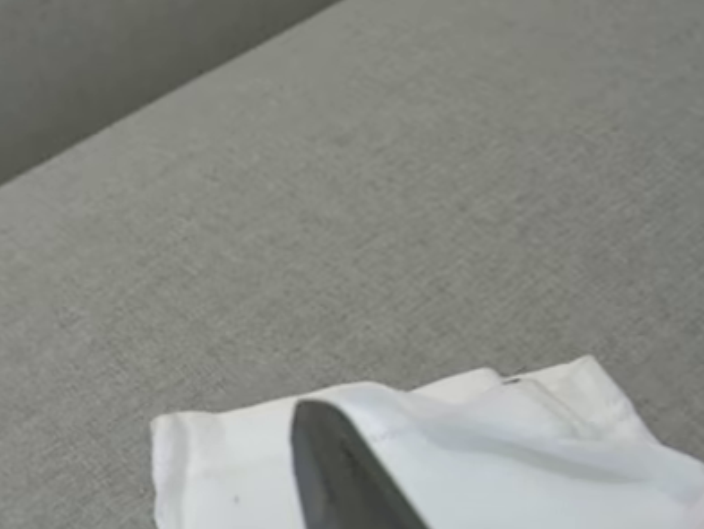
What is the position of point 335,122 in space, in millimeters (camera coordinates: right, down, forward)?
(-7, -49, 322)

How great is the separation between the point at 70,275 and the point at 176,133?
7.5 centimetres

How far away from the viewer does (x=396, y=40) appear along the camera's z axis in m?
0.36

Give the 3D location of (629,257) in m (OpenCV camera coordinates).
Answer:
(0.080, -0.001, 0.292)

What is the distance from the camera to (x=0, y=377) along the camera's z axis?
23.9 centimetres

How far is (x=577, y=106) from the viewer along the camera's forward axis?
0.33 meters

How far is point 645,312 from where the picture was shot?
280mm

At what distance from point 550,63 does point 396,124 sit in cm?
6.4

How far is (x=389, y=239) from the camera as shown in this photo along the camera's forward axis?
0.940 ft

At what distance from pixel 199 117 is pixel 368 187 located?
0.07 m

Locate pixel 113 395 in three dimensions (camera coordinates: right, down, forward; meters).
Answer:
(-0.066, 0.037, 0.240)

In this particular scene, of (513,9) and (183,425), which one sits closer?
(183,425)

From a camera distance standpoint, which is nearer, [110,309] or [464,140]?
[110,309]

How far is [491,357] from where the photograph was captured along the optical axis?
0.26 metres

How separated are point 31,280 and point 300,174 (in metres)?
0.10

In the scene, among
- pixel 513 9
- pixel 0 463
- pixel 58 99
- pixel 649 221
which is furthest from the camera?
pixel 58 99

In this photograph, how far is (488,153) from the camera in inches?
12.39

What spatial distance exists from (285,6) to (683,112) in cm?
25.2

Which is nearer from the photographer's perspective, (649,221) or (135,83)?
(649,221)

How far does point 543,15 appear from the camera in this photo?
1.210 ft

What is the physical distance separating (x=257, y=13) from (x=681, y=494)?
14.02 inches

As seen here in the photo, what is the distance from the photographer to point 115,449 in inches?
9.01

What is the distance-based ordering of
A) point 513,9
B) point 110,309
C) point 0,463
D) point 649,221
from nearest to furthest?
point 0,463 → point 110,309 → point 649,221 → point 513,9
